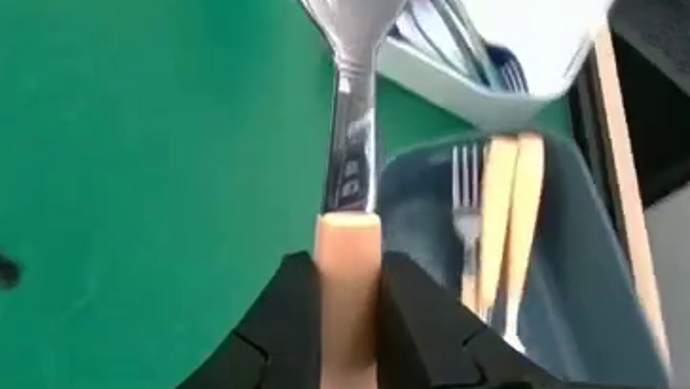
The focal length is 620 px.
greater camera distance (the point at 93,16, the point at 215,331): point at 93,16
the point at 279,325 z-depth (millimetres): 76
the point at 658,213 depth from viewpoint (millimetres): 1458
